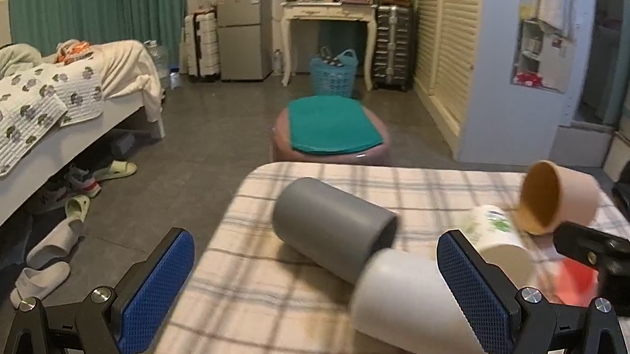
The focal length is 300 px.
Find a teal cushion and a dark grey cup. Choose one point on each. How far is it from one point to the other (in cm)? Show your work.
Teal cushion: pixel (331, 135), depth ≈ 61.5 cm
Dark grey cup: pixel (331, 232), depth ≈ 23.2 cm
Offset across the image ≈ 9.5 cm
Depth offset = 61.5 - 23.2 = 38.3 cm
Distance = √(offset across the image² + depth offset²) = √(9.5² + 38.3²) = 39.5 cm
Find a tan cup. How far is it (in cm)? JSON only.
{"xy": [560, 198], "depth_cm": 23.7}
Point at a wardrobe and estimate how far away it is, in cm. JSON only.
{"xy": [448, 8], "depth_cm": 160.3}
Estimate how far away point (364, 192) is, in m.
0.372
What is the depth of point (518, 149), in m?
1.340
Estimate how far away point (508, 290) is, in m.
0.066
